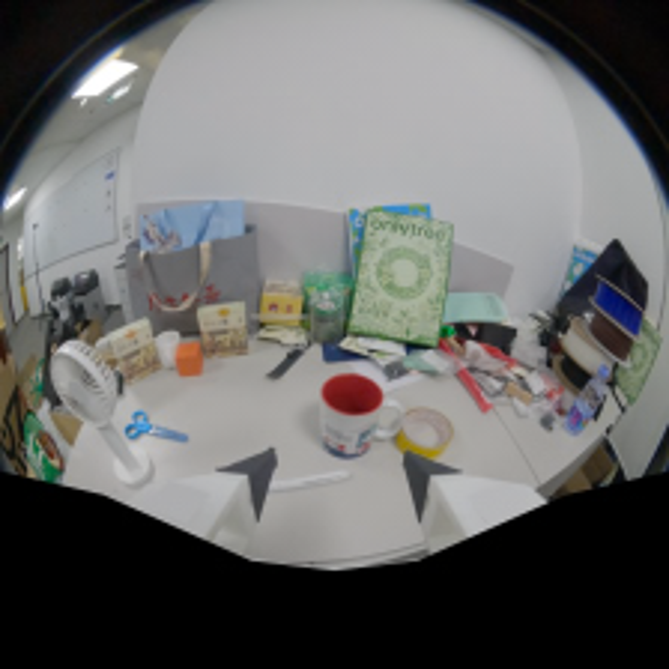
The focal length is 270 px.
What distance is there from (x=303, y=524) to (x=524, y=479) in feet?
1.12

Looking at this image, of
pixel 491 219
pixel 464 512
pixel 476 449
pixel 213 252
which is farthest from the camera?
pixel 491 219

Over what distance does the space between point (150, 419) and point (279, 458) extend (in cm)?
24.5

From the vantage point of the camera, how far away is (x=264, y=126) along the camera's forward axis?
454 millimetres

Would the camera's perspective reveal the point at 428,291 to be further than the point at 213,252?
Yes

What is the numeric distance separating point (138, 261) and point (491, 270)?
0.98 metres

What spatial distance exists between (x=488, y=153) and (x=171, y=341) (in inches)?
38.98

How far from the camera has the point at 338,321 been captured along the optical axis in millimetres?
567

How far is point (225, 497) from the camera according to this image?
75mm

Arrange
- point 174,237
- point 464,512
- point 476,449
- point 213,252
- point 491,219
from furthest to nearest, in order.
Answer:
point 491,219, point 174,237, point 213,252, point 476,449, point 464,512

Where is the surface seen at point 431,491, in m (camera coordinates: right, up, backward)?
(0.040, -0.065, -0.089)

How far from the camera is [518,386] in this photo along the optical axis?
45.4 cm

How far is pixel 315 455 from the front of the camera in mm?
345

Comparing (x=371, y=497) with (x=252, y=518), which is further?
(x=371, y=497)

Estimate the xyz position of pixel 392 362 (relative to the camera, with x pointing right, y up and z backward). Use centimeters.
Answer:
(12.1, -5.5, -53.3)

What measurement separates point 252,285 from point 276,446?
1.151 feet

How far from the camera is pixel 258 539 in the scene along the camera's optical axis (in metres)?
0.22

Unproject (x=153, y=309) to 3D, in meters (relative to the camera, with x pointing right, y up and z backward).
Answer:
(-0.413, 0.062, -0.490)

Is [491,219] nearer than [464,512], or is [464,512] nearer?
[464,512]

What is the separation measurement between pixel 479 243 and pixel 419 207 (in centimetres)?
28.4

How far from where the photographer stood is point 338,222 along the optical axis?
603 mm

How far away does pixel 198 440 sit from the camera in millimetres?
339

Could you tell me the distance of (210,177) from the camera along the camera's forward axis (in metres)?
0.50
